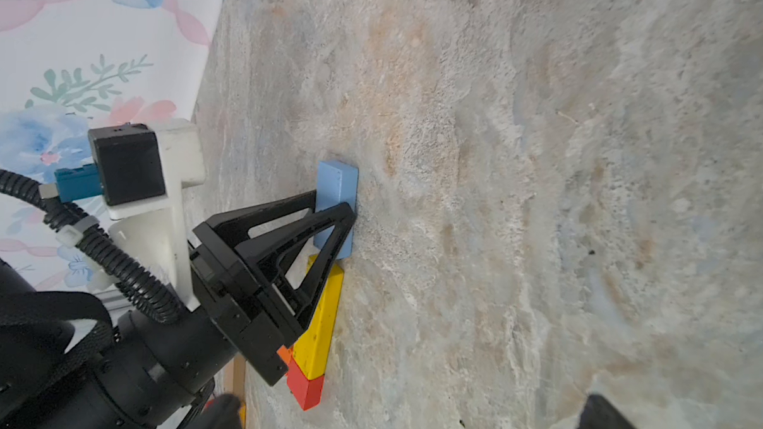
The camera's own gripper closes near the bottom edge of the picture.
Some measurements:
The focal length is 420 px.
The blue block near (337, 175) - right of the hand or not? nope
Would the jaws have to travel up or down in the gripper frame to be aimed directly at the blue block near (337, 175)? down
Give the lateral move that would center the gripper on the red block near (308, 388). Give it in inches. left by 3.4
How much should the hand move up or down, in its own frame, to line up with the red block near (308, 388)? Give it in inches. down by 8.1
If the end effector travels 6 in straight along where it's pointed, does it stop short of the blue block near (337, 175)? yep
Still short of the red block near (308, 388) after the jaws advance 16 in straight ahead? nope
